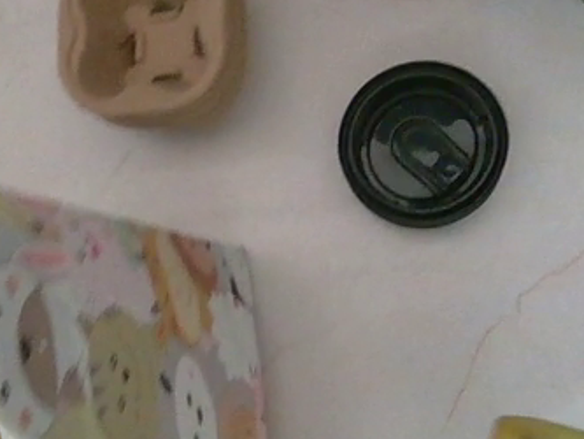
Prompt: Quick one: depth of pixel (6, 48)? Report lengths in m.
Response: 0.496 m

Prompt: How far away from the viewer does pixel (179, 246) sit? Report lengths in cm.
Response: 33.2 cm

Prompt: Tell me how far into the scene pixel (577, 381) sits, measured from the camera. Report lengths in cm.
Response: 38.6 cm

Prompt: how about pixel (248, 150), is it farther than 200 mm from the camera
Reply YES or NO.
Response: YES

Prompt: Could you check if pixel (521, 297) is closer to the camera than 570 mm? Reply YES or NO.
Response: YES

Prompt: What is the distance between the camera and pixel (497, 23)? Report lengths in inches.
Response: 16.6 in

